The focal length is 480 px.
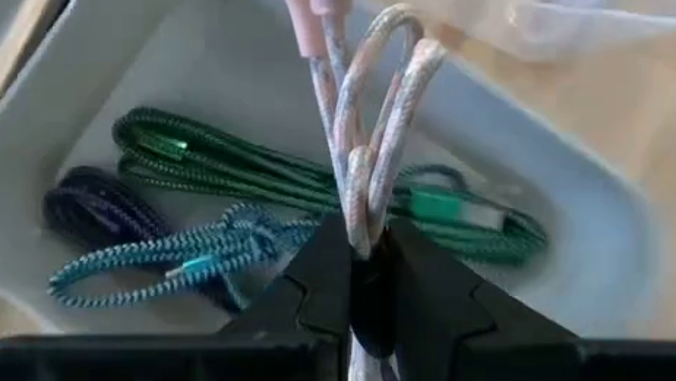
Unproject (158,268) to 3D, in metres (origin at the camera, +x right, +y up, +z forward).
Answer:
(-0.068, -0.030, 0.180)

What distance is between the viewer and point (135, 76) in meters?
0.189

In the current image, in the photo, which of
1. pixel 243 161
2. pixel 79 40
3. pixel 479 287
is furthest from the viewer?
pixel 243 161

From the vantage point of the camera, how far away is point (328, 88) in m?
0.089

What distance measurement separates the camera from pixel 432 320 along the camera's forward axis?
0.238 ft

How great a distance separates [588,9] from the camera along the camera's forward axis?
19.5cm

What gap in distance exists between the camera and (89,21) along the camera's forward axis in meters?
0.153

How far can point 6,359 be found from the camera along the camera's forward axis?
0.034 meters

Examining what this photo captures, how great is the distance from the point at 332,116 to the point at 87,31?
11.3 centimetres

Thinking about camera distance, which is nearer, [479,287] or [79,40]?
[479,287]

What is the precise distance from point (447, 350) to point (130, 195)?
0.156 m

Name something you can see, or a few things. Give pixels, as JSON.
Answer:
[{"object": "pink USB cable", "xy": [359, 139]}, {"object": "green cable", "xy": [294, 176]}]

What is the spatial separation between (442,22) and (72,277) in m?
0.172

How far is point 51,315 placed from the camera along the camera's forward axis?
0.153 metres

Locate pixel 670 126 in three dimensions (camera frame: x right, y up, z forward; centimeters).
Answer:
(13.6, 2.6, 19.6)

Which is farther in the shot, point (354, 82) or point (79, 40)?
point (79, 40)

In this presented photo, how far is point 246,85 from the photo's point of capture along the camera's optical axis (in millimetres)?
197

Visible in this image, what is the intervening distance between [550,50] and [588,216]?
0.231 feet
